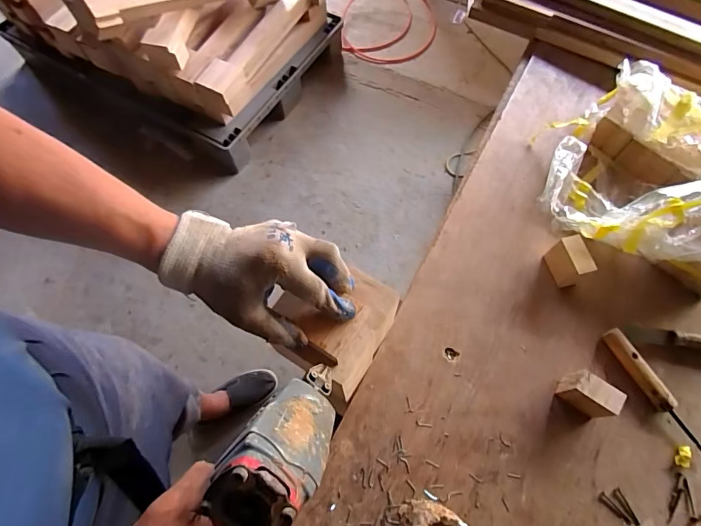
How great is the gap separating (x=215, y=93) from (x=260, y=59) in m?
0.250

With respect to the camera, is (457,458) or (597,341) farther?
(597,341)

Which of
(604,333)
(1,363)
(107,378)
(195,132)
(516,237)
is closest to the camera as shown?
(1,363)

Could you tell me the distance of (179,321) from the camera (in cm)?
134.7

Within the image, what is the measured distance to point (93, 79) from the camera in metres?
1.627

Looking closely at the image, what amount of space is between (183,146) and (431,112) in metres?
0.974

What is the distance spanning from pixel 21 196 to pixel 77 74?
1658mm

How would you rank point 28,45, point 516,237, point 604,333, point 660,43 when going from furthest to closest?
point 28,45, point 660,43, point 516,237, point 604,333

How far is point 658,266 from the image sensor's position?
64.3cm

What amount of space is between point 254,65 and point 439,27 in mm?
918

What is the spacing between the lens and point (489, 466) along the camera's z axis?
526mm

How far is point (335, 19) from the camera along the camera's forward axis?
1.704 m

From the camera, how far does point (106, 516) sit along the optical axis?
50.3cm

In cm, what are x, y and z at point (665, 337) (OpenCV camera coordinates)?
(45.6, 10.9, 58.0)

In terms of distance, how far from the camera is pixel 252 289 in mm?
362

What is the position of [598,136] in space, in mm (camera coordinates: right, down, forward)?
(431, -218, 710)

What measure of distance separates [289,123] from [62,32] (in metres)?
0.779

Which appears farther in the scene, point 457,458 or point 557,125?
point 557,125

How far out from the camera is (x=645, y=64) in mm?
685

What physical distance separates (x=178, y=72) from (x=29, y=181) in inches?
46.13

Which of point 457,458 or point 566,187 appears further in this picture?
point 566,187

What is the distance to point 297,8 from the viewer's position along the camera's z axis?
1.543 meters

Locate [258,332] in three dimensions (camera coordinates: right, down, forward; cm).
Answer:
(-8.3, 6.4, 37.7)
